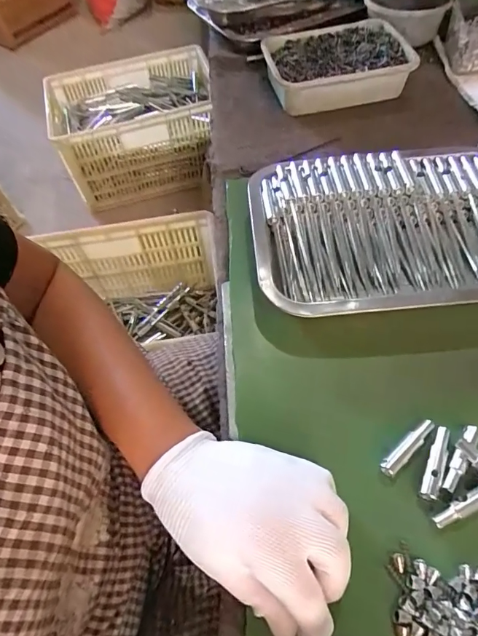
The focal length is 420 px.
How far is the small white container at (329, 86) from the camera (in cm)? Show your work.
Edges: (269, 80), (417, 53)
True span: about 19.6 cm
Span in the image = sqrt((417 - 269)^2 + (80 - 53)^2) = 150 px
Depth = focal length * true span / span in the image = 420 * 19.6 / 150 = 54.9 cm
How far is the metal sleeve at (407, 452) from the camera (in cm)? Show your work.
Edges: (432, 421), (383, 473)
True span: about 5.1 cm
Span in the image = sqrt((432 - 383)^2 + (473 - 421)^2) = 71 px
Depth = focal length * true span / span in the image = 420 * 5.1 / 71 = 30.2 cm
